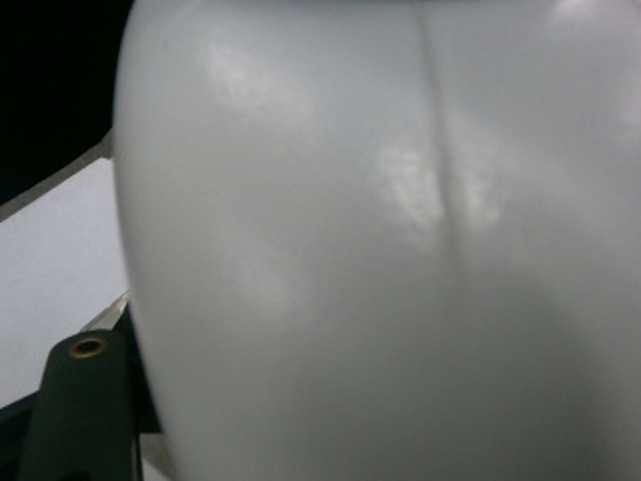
Is the surface at x=61, y=233 less than 0.2 m from the camera? Write 1 for yes and 0 for no.
0
I'd like the distance from the camera to the surface at x=103, y=265. I need it in metres.
About 0.399 m
i need the depth for the surface at x=103, y=179
I need it in metres.
About 0.488 m
How far is the surface at x=65, y=247 located from the surface at x=103, y=265 in metres?
About 0.052 m
Find the distance between the surface at x=57, y=241 and the camera. I need it in metres.
About 0.417 m
How far is the surface at x=9, y=379 from me, looking through this camera in metres?
About 0.316 m
Could you estimate how far the surface at x=33, y=369 is from the camera in metres?
About 0.323 m
distance the surface at x=103, y=179 and the surface at x=33, y=369
I need it in metres.
About 0.241 m
